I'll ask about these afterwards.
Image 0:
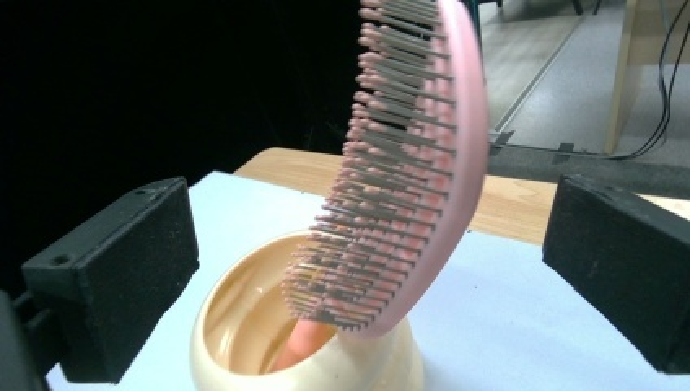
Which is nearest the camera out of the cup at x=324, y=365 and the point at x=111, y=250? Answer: the point at x=111, y=250
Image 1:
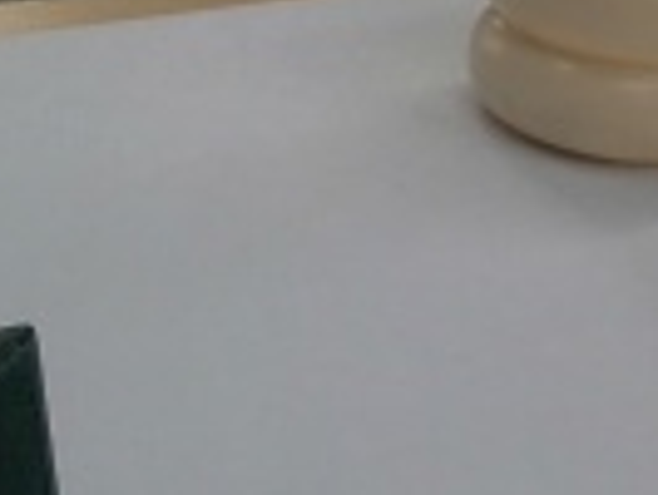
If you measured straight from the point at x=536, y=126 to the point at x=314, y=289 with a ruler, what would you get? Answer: about 110 mm
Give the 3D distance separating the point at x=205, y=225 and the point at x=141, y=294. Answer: about 37 mm
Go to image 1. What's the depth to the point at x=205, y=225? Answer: about 300 mm
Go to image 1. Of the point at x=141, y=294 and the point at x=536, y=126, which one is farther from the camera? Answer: the point at x=536, y=126
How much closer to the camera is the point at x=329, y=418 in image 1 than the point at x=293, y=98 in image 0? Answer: 1086 mm
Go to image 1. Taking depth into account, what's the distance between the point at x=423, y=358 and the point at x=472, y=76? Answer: about 149 mm
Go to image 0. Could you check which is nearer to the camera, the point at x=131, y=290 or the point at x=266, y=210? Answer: the point at x=131, y=290
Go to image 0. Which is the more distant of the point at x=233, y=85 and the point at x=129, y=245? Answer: the point at x=233, y=85
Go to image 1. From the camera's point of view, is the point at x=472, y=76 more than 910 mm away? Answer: no
